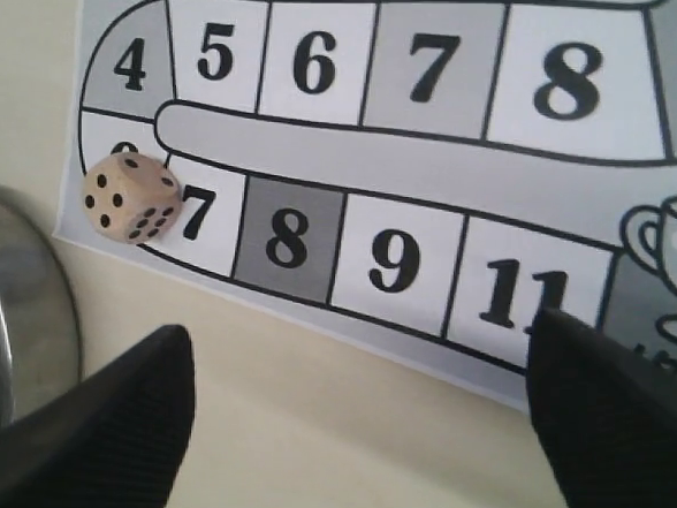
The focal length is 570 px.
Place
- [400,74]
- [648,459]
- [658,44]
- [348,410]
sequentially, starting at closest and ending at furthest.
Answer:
1. [648,459]
2. [658,44]
3. [400,74]
4. [348,410]

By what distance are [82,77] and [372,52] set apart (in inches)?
5.93

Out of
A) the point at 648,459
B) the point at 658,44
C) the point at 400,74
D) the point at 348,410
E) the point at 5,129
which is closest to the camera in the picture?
the point at 648,459

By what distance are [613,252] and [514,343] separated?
1.68 inches

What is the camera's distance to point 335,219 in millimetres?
216

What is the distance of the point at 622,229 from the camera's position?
17.3cm

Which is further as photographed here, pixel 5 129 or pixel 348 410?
pixel 5 129

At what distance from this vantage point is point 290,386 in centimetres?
23.2

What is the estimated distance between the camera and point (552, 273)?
18.4 cm

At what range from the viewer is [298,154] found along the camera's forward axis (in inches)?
8.70

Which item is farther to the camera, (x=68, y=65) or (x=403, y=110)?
(x=68, y=65)

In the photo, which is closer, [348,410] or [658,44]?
[658,44]

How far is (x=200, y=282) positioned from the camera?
0.815 ft

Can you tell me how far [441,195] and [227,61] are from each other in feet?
0.350

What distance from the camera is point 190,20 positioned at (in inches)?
9.38

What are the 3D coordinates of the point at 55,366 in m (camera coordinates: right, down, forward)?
(-0.129, 0.051, 0.265)

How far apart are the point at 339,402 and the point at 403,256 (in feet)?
0.208

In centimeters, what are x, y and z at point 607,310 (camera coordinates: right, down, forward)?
(8.3, 1.7, 17.7)

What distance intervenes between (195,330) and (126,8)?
0.148 metres

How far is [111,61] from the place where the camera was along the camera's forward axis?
26.0 centimetres

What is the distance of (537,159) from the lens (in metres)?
0.182

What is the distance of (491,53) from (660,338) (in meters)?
0.102

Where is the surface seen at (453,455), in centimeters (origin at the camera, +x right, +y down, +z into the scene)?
(4.0, 7.1, 20.4)
